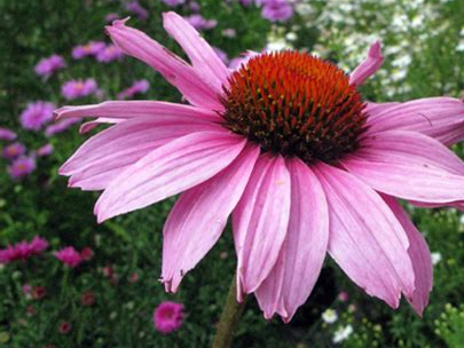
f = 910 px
Q1. need width of the flower disc florets
A1. 35 millimeters

Q2. Give me the direct distance from the pink petal at (298, 246) to the pink coneflower at (280, 167).
A2. 23 millimeters

